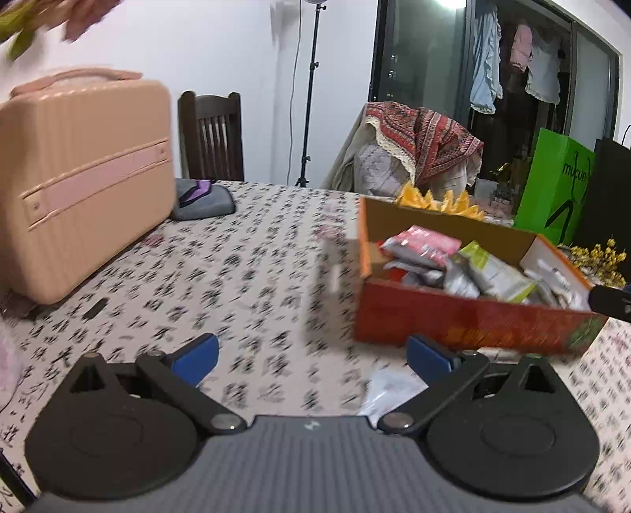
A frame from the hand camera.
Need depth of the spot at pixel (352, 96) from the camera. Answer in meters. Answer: 1.62
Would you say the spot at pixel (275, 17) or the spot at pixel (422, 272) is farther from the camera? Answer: spot at pixel (275, 17)
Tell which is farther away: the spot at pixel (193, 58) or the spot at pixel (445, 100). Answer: spot at pixel (445, 100)
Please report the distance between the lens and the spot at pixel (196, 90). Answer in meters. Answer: 0.74
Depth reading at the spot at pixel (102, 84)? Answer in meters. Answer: 0.23
